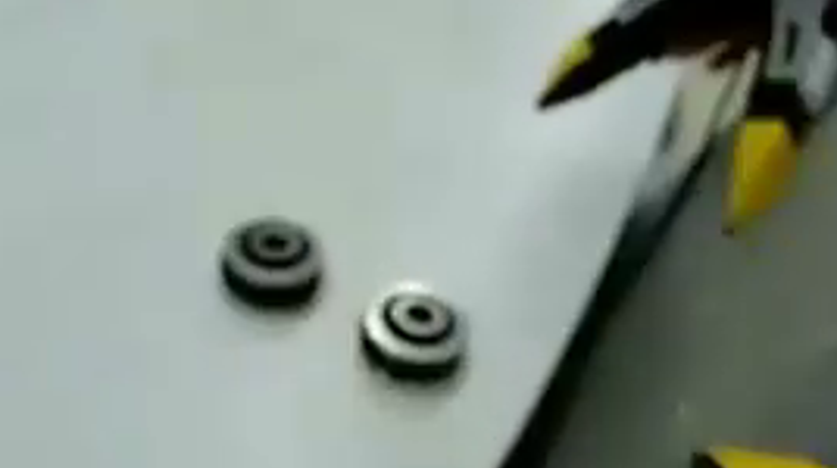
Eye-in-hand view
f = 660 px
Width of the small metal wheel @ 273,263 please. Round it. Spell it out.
Four centimetres.
